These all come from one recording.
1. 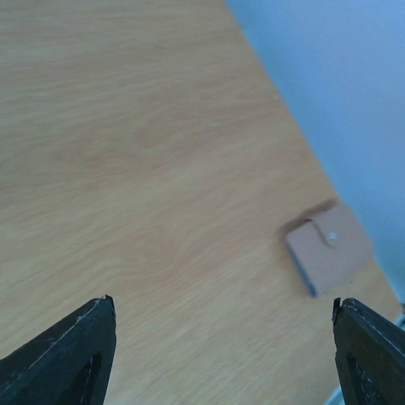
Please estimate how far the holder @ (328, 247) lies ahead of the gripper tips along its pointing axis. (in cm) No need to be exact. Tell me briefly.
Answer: Roughly 24 centimetres ahead of the tips.
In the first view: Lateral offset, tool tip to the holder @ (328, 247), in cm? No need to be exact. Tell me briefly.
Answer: Something like 12 centimetres to the right.
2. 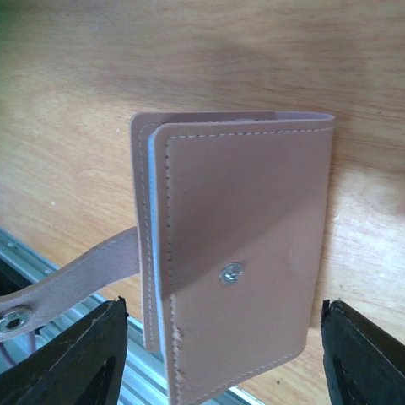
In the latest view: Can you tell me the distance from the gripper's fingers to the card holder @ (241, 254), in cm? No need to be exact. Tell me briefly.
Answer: I estimate 3 centimetres.
